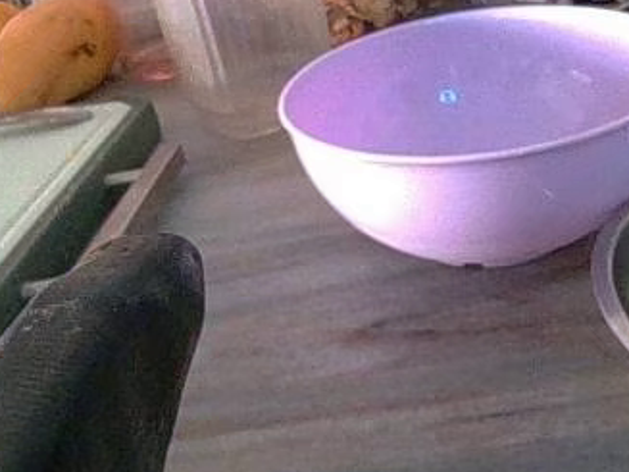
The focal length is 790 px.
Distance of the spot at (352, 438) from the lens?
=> About 8.4 inches.
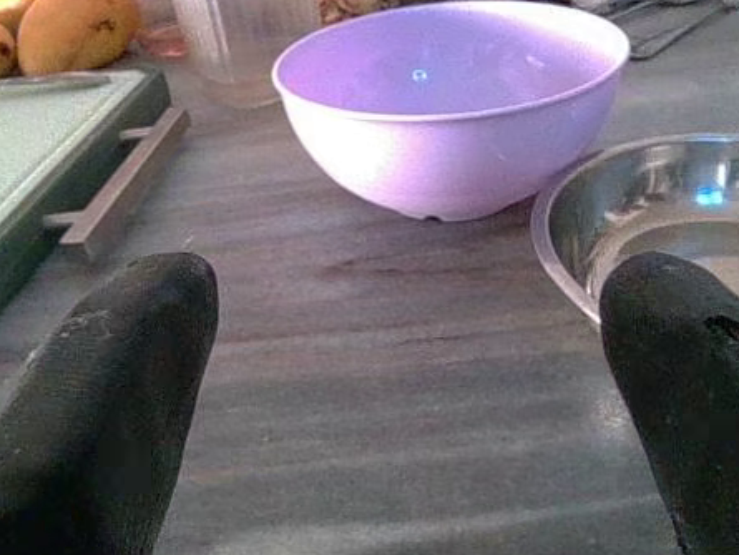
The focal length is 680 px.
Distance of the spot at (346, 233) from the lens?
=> About 10.8 inches.
